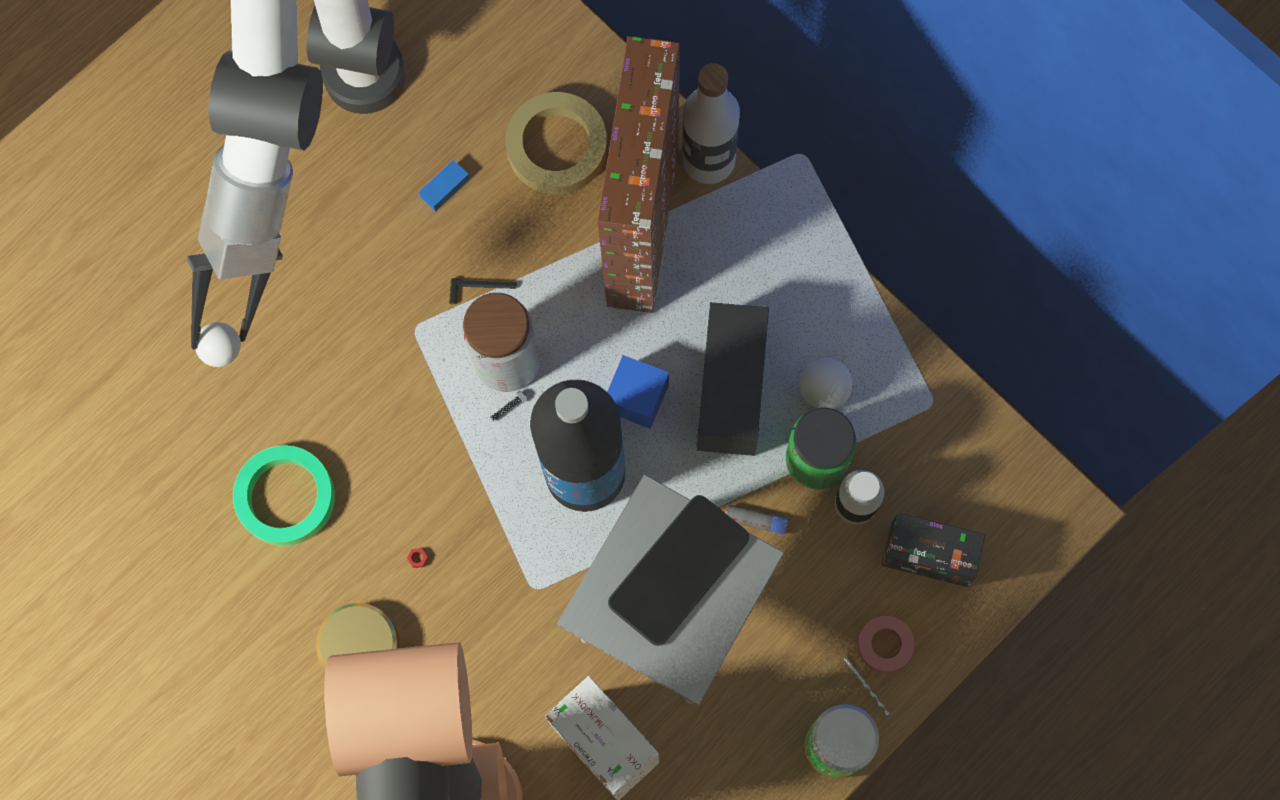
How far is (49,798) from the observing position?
2052mm

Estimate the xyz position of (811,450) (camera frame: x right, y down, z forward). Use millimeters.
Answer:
(177, 52, 2018)

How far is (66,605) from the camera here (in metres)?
2.101

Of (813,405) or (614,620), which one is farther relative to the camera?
(813,405)

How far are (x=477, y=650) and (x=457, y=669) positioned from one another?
49.0cm

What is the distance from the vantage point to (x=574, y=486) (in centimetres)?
198.3

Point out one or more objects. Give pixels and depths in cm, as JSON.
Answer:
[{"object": "phone", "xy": [678, 570], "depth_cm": 191.8}, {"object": "box", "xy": [640, 173], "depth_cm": 190.2}]

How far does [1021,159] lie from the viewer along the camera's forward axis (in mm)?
2188

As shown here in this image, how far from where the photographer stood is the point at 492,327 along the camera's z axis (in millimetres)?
2012

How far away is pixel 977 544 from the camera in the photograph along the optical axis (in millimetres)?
2036

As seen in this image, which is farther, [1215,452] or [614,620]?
[1215,452]

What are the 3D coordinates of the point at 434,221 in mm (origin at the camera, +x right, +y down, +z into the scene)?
(-231, -201, 2200)

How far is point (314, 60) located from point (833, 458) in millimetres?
710

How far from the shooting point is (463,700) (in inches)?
63.79

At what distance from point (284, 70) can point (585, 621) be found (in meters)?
0.614

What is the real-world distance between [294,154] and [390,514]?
0.433 metres

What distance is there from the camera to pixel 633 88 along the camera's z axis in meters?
1.924

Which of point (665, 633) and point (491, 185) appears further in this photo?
point (491, 185)
